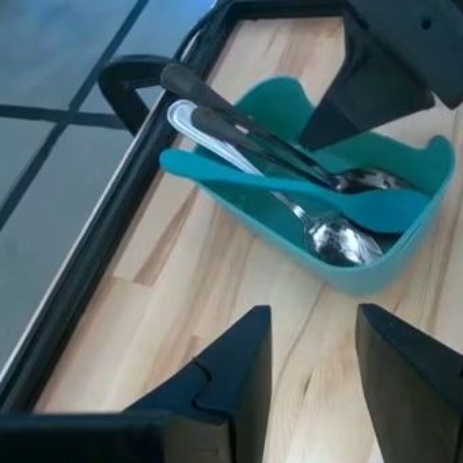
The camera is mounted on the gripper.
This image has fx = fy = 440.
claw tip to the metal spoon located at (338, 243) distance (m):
0.165
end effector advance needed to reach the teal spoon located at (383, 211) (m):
0.176
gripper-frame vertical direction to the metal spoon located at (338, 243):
down
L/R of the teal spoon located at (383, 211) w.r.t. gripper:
right
